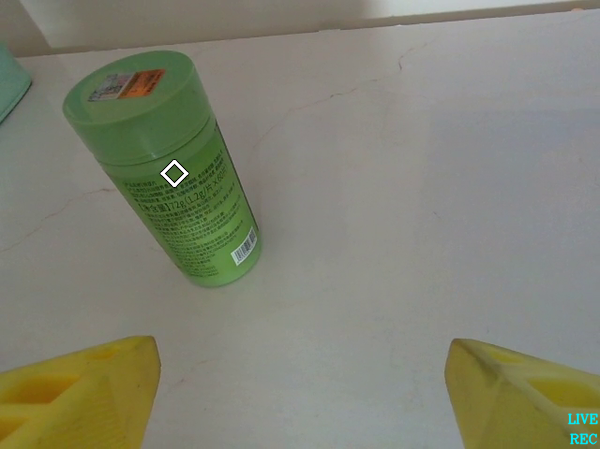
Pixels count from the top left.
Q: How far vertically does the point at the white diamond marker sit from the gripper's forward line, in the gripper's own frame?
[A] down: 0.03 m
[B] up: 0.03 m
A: B
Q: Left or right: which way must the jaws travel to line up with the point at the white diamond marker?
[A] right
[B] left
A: B
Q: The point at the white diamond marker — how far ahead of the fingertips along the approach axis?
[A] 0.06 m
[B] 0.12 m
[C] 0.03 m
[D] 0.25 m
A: A
